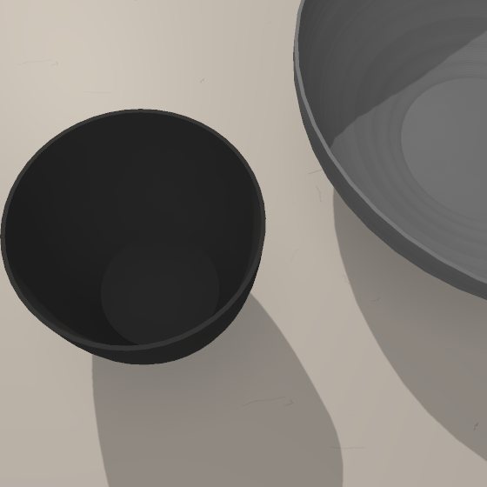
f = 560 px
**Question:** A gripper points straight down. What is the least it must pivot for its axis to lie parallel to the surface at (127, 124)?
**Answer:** 0°.

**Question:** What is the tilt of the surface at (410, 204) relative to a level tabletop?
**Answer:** 28°.

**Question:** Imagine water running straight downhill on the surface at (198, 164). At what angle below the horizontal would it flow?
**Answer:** 85°.

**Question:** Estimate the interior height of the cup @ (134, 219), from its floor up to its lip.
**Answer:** 9 cm.

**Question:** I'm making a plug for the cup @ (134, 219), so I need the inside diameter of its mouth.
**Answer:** 9 cm.

